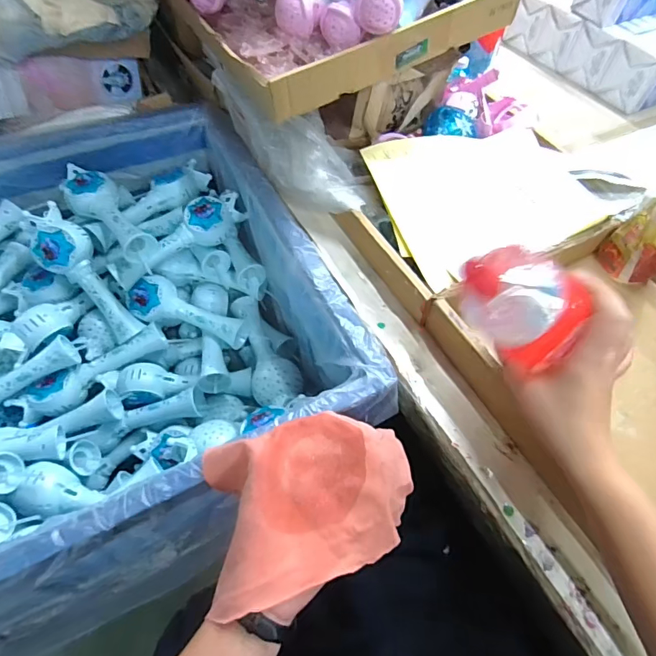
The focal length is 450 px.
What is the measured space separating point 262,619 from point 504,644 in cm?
27.9

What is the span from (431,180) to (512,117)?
0.214 metres

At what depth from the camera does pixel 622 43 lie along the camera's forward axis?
0.807 meters

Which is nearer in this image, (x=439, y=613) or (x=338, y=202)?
(x=439, y=613)

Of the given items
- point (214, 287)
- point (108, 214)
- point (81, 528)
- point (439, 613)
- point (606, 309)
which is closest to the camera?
point (606, 309)

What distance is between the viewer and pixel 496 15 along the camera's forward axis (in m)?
0.583

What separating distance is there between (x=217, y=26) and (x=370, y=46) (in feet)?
0.809

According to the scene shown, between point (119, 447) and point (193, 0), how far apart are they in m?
0.677

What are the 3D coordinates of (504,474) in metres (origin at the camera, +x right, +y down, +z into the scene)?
(0.181, 0.150, 0.461)

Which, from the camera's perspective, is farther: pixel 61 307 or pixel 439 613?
pixel 61 307

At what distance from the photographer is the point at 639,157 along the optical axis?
757 mm

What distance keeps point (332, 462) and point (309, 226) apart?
1.151ft

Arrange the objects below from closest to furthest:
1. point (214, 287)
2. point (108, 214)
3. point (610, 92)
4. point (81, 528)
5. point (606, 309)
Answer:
point (606, 309) → point (81, 528) → point (108, 214) → point (214, 287) → point (610, 92)

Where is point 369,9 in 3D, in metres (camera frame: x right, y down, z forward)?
(0.047, -0.362, 0.496)

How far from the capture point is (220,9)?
0.624m

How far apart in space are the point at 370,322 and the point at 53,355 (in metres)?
0.462

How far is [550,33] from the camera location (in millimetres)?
911

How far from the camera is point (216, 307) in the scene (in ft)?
2.516

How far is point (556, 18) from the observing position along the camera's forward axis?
0.892 meters

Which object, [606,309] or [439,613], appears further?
[439,613]

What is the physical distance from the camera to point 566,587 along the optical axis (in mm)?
404

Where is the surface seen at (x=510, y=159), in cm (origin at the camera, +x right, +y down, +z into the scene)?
(26.7, -24.8, 64.5)

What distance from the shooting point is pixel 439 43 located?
0.573m
